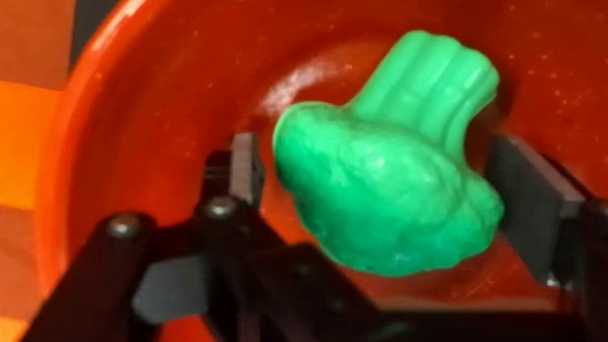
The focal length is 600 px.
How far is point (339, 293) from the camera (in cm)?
9.2
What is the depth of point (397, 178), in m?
0.128
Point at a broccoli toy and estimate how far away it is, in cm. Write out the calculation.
Position in the image: (391, 164)
Endpoints: (362, 88), (469, 258)
Size in the image = sqrt((469 - 362)**2 + (258 - 88)**2) = 201 px
Real size ~ 4.7 cm
Distance = focal length * real size / size in the image = 600 * 4.7 / 201 = 14.0 cm
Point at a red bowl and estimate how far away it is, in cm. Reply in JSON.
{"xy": [131, 6], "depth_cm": 12.4}
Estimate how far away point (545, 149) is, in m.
0.166
